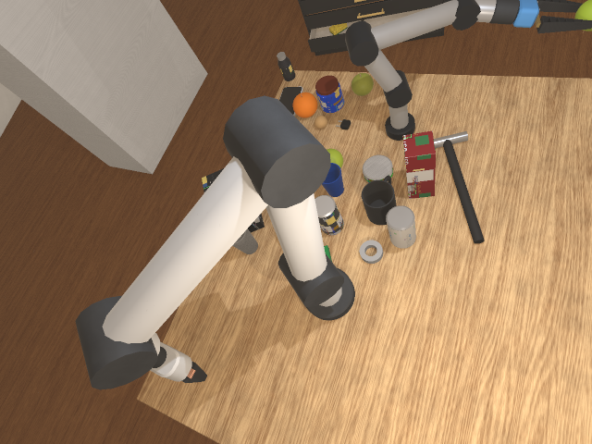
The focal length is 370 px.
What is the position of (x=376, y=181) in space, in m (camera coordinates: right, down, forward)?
(0.208, -0.104, 0.970)

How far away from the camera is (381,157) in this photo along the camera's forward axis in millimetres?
1072

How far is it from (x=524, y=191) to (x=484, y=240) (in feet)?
0.571

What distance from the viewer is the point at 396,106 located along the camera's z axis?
100.0 cm

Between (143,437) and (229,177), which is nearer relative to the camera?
(229,177)

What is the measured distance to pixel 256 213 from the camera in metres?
0.508

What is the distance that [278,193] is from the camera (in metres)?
0.472

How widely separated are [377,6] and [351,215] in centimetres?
151.5

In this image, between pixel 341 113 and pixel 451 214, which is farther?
pixel 341 113

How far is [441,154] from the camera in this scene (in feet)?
3.471

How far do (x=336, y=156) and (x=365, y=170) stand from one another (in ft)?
0.312

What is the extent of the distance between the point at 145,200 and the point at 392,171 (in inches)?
67.29

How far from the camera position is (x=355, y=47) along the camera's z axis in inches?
32.54

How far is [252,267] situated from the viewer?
1086 millimetres

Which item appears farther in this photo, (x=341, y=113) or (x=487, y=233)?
(x=341, y=113)

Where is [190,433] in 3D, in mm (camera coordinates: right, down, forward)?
(-453, 905, 1600)

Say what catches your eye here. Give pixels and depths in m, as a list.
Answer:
- can [328,215]: 0.949 m
- hammer [461,182]: 0.976 m
- box [420,164]: 0.880 m
- jar [329,93]: 1.170 m

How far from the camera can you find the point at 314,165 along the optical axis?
0.469 meters
